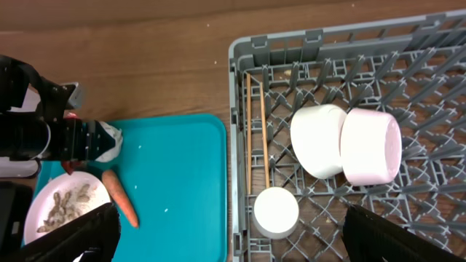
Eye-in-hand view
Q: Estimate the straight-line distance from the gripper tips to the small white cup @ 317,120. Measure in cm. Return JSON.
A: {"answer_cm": 27.8}
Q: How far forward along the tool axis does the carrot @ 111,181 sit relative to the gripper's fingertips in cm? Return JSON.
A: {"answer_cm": 30.2}
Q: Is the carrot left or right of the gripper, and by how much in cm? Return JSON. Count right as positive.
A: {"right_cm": -23.6}
